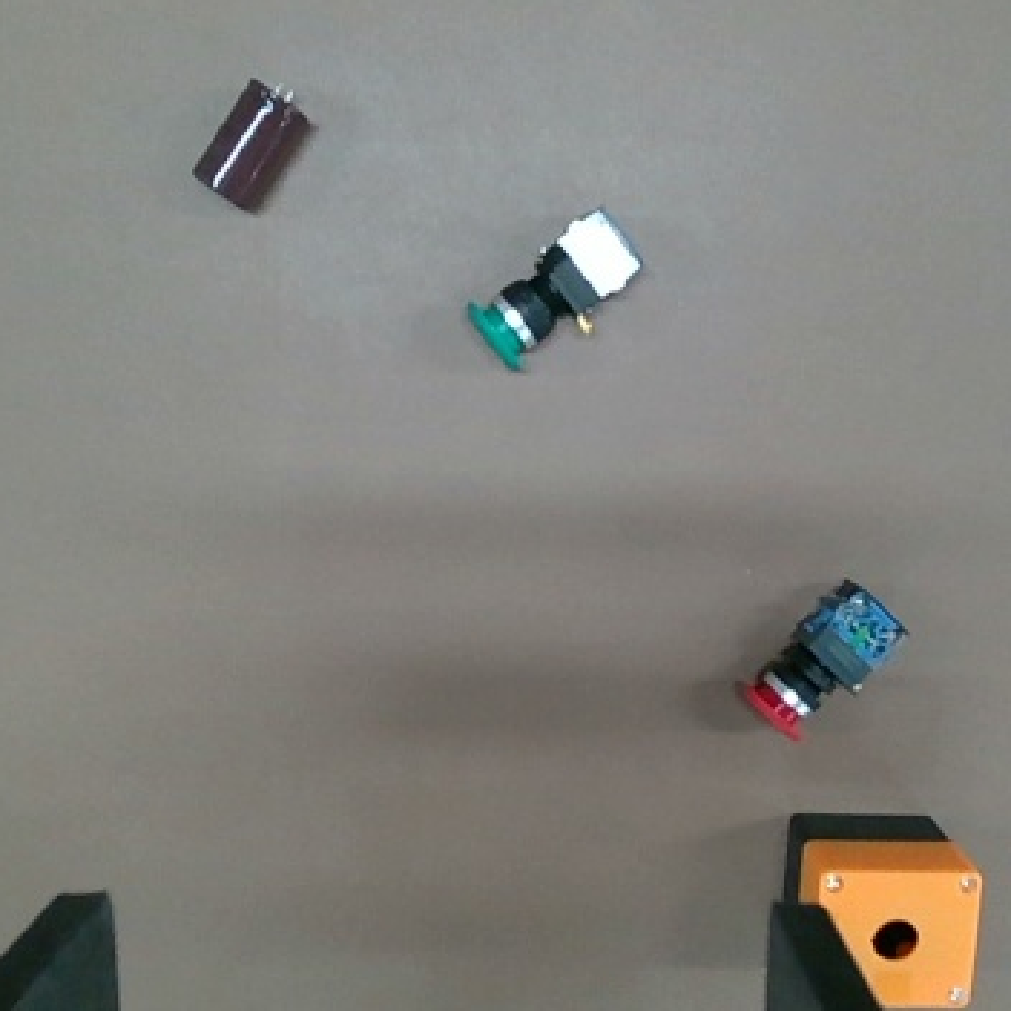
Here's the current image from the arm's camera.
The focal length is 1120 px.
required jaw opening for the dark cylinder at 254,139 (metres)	0.031
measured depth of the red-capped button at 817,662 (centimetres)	54.4
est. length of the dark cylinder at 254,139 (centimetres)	5.5
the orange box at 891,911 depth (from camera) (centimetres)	52.7
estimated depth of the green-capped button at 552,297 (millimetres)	507
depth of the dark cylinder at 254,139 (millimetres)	493
